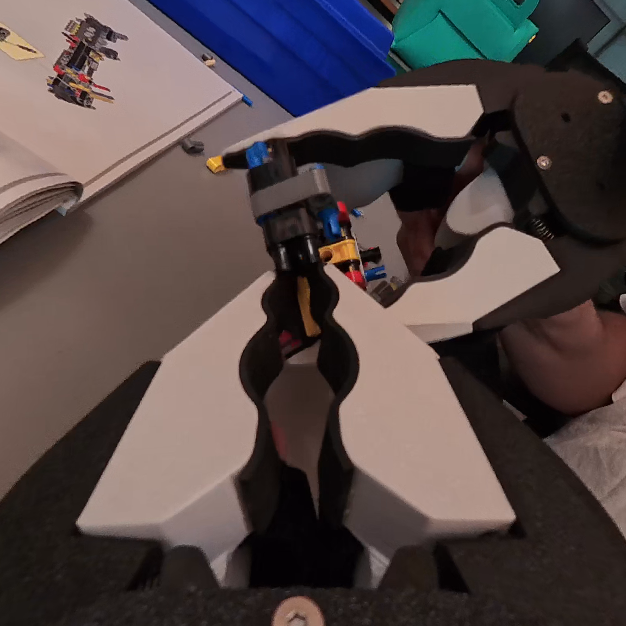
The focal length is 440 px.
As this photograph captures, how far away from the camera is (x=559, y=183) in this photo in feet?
0.54

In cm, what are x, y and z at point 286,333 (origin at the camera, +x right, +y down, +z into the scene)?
(-0.8, 0.7, 14.0)

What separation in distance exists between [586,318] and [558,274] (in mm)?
162

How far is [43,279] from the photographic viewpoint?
0.19 meters

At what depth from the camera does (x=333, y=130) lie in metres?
0.16

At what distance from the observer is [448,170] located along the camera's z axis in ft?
0.60

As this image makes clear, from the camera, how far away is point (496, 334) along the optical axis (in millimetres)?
416

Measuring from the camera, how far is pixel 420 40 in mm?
1196

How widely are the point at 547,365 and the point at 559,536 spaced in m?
0.30

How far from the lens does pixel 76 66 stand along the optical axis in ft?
0.97

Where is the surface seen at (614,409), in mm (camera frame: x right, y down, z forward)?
(229, 74, 337)

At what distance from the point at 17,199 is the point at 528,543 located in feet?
0.65

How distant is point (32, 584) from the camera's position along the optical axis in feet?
0.18

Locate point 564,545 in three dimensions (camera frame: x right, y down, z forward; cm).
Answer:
(3.5, 3.3, 6.2)

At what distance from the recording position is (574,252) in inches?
6.37
